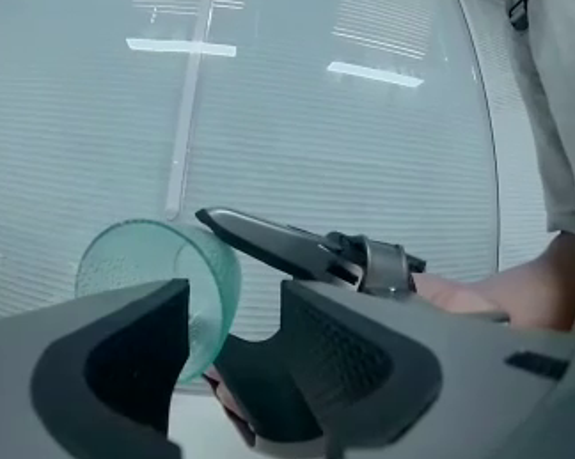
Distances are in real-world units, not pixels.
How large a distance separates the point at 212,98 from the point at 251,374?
67.6 centimetres

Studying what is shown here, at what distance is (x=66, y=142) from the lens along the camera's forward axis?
55.3 centimetres

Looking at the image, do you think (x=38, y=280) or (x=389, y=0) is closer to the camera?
(x=38, y=280)

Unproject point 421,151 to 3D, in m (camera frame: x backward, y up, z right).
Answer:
(-0.813, 0.230, 0.437)

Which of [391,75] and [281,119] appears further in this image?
[391,75]

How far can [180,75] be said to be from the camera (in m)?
0.615

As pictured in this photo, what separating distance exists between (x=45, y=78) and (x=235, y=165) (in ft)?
2.170

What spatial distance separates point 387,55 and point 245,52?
49.1 centimetres

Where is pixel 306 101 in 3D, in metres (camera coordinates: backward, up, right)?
(-0.711, 0.361, 0.063)

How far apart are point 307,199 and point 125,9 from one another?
0.834m

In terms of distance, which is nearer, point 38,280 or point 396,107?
point 38,280

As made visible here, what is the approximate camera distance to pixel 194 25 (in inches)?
24.01

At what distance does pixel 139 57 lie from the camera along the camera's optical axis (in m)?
0.580

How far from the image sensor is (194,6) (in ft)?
1.978

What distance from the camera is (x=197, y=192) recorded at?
65.4cm

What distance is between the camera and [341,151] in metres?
0.744

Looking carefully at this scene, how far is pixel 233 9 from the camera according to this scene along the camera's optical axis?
636 mm

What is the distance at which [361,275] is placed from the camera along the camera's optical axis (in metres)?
0.182

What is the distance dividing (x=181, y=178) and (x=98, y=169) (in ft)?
0.769

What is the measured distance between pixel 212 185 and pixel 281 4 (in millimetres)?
644

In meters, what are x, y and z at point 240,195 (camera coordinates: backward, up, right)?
(-0.682, 0.085, -0.120)
